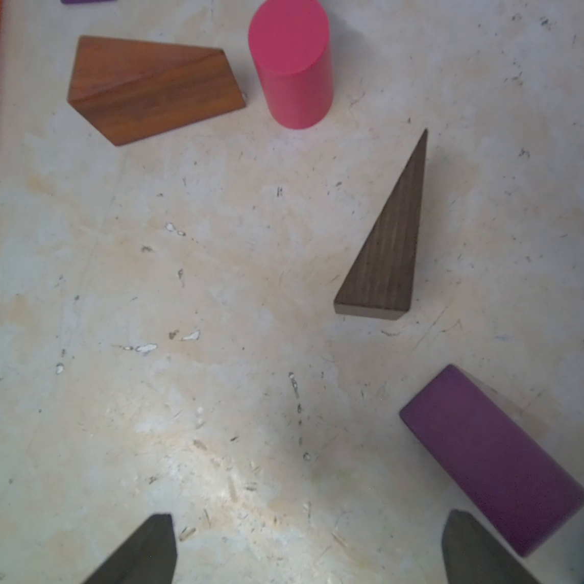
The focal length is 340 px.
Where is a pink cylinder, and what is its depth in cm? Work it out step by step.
Pixel: (289, 24)
Edge pixels: (256, 66), (330, 61)
Size in pixels = sqrt((330 - 256)**2 + (66 - 61)**2) = 74 px
Real size ~ 2.8 cm
Depth = focal length * real size / size in pixels = 340 * 2.8 / 74 = 12.9 cm
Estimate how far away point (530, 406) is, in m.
0.14
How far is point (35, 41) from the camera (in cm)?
17.2
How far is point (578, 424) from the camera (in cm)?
13.3
